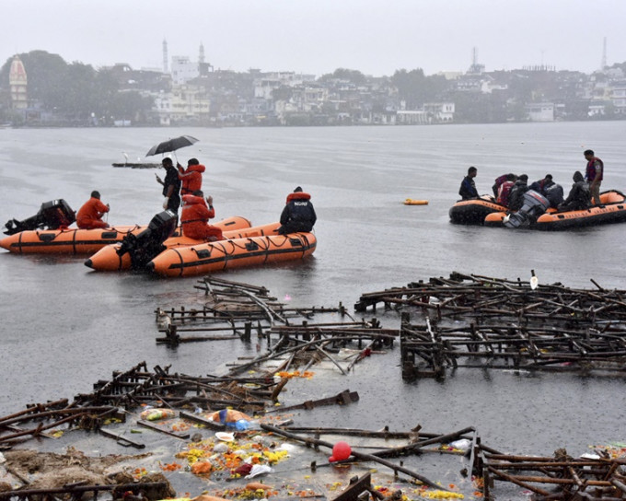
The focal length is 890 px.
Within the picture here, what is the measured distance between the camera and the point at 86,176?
55.9 meters

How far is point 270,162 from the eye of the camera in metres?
71.3

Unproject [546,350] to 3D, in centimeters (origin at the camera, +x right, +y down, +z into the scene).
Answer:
(324, 139, 1230)

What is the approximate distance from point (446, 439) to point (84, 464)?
3.62 meters

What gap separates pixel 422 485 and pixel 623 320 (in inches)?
242

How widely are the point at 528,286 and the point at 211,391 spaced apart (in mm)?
6835

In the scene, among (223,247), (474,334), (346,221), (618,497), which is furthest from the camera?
(346,221)

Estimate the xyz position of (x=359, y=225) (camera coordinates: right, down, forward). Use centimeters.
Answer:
(151, -82, 2884)

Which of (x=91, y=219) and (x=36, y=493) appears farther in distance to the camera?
(x=91, y=219)

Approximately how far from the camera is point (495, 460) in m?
8.47

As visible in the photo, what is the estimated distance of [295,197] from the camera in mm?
20781

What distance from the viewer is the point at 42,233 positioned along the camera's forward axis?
22.0 m

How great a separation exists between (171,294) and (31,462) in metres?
8.51

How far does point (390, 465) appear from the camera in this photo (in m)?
8.21

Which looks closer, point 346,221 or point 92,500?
point 92,500

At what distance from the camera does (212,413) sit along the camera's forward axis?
1001cm

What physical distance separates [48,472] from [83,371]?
12.1ft

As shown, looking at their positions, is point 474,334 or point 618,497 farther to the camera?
point 474,334

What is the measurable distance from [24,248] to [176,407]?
13243 millimetres

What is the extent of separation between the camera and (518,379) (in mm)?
11359

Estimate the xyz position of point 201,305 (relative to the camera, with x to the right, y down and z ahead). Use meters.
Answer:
(-2.00, 0.98, 15.83)

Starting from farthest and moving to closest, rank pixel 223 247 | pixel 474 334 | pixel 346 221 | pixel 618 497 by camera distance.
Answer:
pixel 346 221
pixel 223 247
pixel 474 334
pixel 618 497

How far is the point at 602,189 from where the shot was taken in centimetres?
4325
